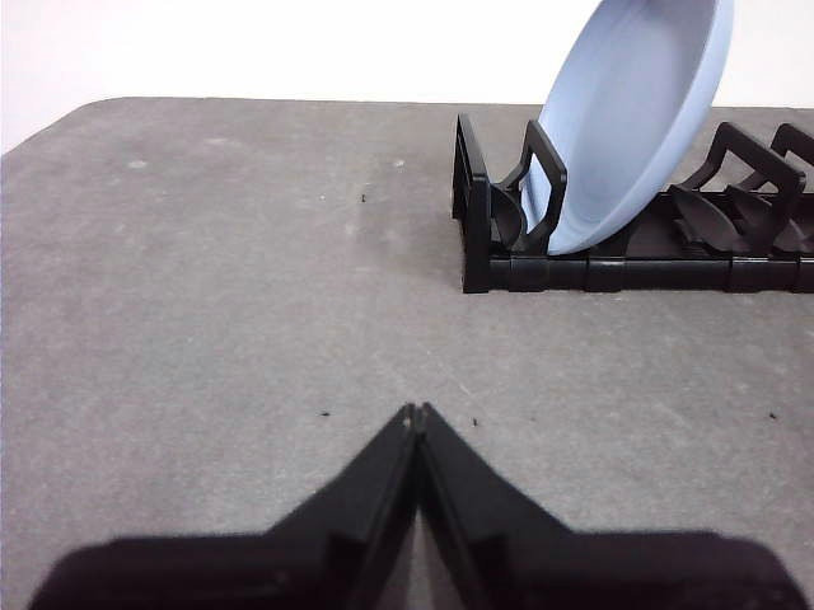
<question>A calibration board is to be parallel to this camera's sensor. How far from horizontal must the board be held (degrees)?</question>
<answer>54</answer>
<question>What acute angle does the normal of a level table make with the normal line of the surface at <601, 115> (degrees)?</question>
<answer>69</answer>
